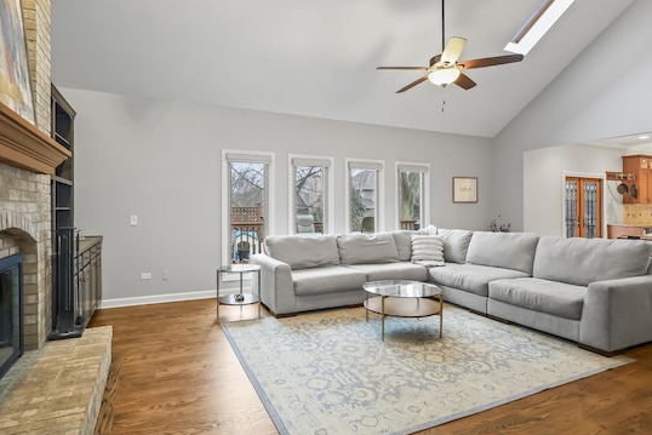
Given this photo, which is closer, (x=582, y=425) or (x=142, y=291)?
(x=582, y=425)

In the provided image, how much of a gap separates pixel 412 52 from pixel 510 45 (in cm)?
161

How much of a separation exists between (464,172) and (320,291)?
4203mm

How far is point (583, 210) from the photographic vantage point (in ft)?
25.5

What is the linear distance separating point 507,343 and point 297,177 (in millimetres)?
3459

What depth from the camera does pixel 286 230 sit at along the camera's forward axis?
5.44 meters

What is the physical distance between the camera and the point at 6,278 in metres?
2.16

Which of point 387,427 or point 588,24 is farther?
point 588,24

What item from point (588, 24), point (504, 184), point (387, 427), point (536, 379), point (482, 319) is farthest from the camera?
point (504, 184)

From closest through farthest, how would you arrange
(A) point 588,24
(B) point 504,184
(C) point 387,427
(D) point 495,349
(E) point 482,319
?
(C) point 387,427, (D) point 495,349, (E) point 482,319, (A) point 588,24, (B) point 504,184

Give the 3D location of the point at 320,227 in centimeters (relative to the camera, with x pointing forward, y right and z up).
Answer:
(581, -9, -14)

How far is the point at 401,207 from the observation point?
6.45m

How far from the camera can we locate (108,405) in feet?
7.61

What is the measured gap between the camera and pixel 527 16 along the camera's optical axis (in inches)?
193

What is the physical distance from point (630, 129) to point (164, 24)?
6.19 metres

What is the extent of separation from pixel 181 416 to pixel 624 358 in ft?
10.9

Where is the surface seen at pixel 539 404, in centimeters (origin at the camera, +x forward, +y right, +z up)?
(237, 131, -114)

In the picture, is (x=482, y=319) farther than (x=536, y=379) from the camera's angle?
Yes

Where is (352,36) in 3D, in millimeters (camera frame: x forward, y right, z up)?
(4424, 308, 2170)

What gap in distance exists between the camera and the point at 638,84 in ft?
17.2

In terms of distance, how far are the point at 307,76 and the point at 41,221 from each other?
11.3 ft

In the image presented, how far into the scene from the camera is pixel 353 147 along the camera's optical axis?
5908mm

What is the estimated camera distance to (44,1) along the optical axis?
2.47 m
